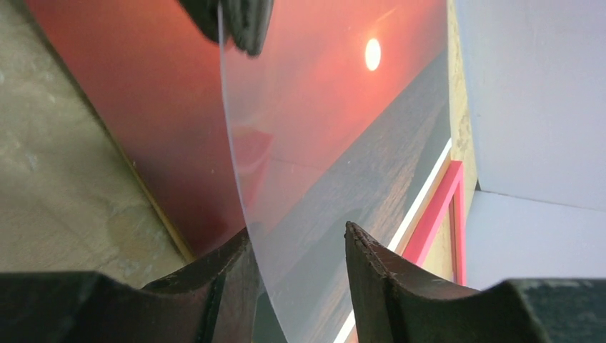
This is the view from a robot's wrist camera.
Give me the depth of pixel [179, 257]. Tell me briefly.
The z-distance from the camera to pixel [179, 257] is 0.140 metres.
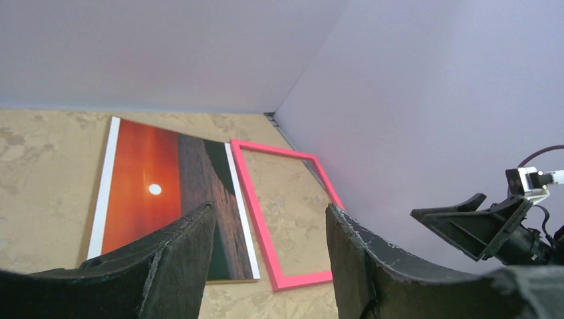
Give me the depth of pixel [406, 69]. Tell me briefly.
The z-distance from the camera to pixel [406, 69] is 0.784 metres.
